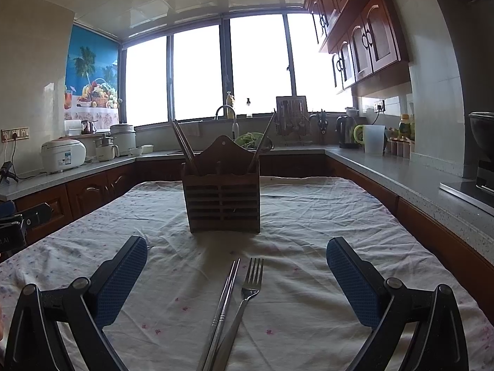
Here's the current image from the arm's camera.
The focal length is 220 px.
the wooden caddy seen at (223, 202)_width	14.4 cm
the wrinkled floral cloth seen at (300, 214) distance from the wooden caddy seen at (223, 202)	18.4 cm
the ladle seen at (257, 152) range from camera	41.9 cm
the wooden caddy seen at (223, 202) camera range	40.3 cm
